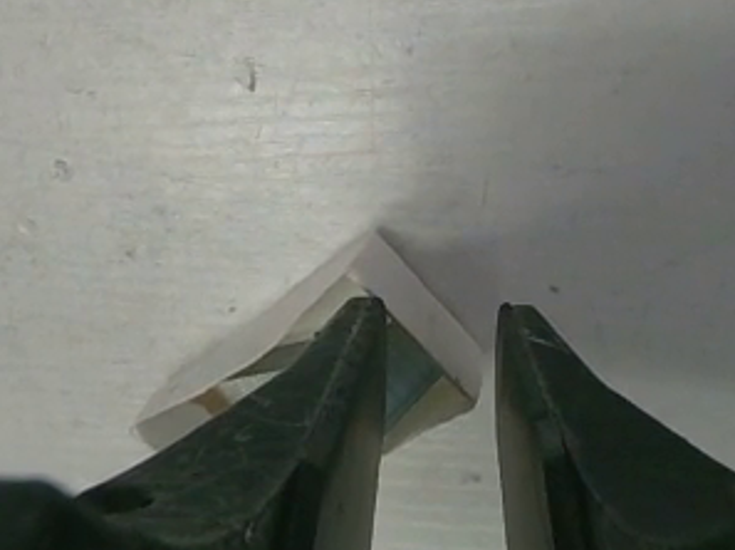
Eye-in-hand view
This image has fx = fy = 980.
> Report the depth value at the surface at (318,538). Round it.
Roughly 8 cm.
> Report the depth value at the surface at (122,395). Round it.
Roughly 19 cm.
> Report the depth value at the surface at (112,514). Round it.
Roughly 7 cm.
